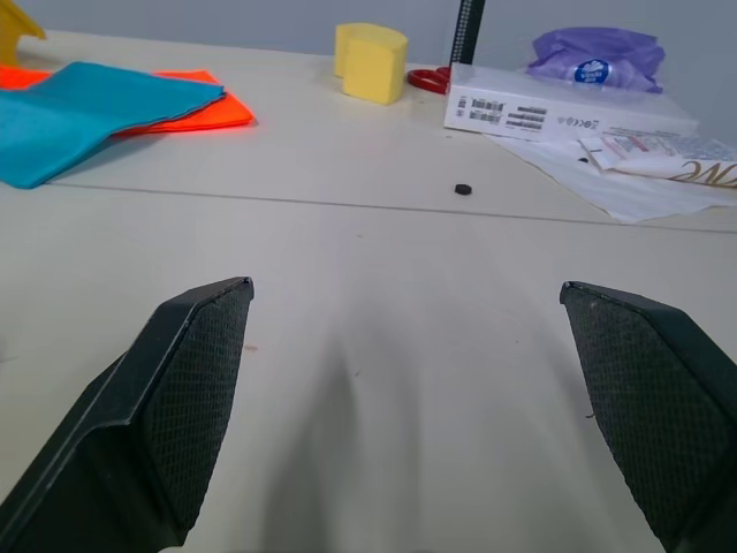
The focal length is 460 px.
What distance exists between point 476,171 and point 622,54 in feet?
0.816

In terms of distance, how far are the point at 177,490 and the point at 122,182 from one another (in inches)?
9.11

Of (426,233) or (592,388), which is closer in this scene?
(592,388)

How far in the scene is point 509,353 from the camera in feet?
0.549

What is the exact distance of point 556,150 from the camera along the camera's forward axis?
36.8cm

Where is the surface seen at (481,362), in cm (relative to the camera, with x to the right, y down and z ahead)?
(4.3, 3.1, 16.2)

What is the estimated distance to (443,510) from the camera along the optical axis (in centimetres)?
11.7

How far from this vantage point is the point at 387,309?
7.16 inches

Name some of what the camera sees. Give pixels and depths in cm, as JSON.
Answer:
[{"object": "purple bag", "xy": [598, 59], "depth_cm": 43.1}, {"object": "white box", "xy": [564, 110], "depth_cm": 36.4}, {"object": "yellow block", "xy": [371, 63], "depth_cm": 41.1}]

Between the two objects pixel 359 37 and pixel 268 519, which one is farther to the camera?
pixel 359 37

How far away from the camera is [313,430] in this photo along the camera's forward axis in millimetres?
134

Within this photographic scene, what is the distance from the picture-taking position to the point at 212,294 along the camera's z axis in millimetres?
81

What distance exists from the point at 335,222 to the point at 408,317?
0.079m

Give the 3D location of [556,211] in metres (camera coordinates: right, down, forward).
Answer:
(0.118, -0.038, 0.275)

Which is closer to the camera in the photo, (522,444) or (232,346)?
(232,346)

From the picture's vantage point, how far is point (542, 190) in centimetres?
30.0

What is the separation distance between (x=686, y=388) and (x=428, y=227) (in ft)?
0.603

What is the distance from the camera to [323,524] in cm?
11.2
